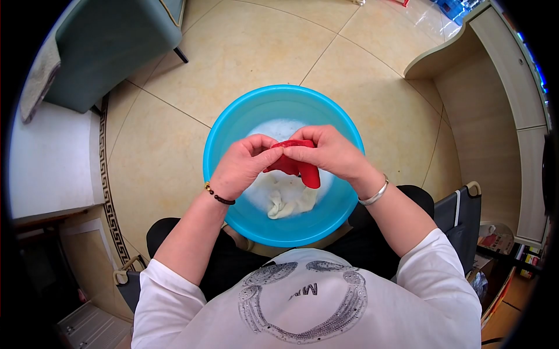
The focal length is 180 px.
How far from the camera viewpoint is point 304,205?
0.485 metres

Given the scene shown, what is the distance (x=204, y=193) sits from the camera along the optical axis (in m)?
0.234

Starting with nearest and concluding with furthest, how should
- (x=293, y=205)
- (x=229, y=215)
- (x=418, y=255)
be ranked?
(x=418, y=255), (x=229, y=215), (x=293, y=205)

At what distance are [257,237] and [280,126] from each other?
0.302 meters

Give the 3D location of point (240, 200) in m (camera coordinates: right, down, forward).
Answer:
(-0.113, 0.065, 0.467)

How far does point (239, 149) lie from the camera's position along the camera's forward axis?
25.4cm

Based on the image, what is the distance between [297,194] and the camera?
1.617ft

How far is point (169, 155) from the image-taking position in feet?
2.320

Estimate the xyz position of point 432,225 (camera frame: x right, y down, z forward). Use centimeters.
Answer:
(25.2, 8.4, 21.5)

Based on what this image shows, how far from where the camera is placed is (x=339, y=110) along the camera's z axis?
378 mm

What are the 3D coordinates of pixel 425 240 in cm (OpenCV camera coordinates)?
(22.9, 10.4, 20.7)

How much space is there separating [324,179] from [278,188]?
0.426 ft

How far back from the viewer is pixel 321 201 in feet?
1.570

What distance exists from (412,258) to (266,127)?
0.466 m

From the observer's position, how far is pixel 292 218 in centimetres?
46.8

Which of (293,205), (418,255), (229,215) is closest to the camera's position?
(418,255)

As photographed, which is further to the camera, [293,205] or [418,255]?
[293,205]

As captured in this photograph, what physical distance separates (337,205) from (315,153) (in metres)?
0.227

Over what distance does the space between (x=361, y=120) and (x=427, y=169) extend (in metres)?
0.485

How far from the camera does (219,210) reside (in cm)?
24.9

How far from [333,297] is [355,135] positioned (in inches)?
13.19
